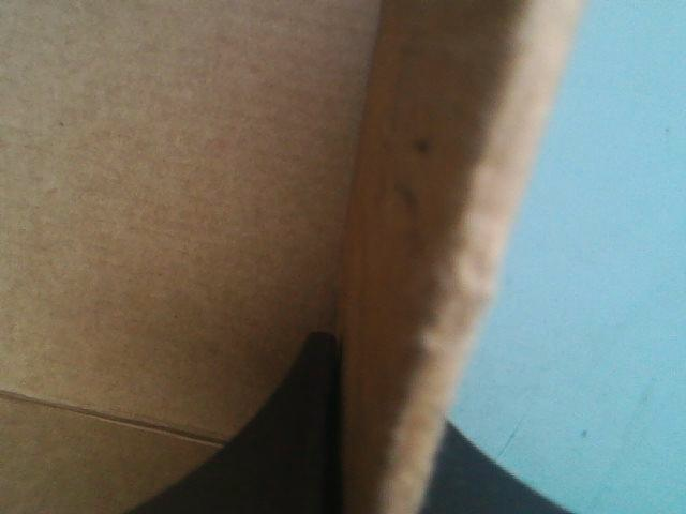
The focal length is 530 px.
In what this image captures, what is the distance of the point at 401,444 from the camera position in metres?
0.076

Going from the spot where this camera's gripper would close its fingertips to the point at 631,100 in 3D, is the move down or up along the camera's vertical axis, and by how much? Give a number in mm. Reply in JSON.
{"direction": "up", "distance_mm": 103}

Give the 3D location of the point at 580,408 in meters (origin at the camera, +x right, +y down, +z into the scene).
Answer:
(0.121, 0.090, 0.272)

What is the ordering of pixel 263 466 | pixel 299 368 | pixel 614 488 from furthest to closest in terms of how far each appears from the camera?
pixel 614 488 → pixel 299 368 → pixel 263 466

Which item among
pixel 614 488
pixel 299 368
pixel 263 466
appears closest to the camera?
pixel 263 466

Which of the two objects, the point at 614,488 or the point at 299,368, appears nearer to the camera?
the point at 299,368

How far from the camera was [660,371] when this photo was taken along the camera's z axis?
10.80 inches

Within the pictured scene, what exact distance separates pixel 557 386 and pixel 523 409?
0.021 metres

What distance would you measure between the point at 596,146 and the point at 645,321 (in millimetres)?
95

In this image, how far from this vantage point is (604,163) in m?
0.285

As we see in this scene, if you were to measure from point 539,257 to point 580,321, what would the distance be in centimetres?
3.8

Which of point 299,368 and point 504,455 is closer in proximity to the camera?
point 299,368

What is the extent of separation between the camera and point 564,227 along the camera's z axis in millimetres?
282

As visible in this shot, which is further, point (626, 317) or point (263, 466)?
point (626, 317)

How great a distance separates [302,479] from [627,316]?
10.26 inches

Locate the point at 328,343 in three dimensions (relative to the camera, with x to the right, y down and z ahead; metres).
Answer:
(-0.003, 0.024, 0.113)

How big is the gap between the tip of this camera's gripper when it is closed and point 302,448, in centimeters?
4.8

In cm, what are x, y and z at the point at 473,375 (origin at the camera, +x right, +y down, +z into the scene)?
(6.8, 7.4, 27.5)

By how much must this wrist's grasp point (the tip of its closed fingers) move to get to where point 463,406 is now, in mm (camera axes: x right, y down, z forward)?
(61, 58, 152)

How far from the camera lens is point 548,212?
0.283m

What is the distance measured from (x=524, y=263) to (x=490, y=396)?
7.1 centimetres

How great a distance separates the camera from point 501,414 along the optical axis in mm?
273

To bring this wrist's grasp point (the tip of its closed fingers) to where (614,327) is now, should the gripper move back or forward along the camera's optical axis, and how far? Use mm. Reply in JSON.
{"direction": "forward", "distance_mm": 154}

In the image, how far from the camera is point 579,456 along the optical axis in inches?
10.64

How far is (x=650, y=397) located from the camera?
27.3cm

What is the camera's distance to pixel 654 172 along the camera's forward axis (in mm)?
284

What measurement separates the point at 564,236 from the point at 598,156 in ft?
0.154
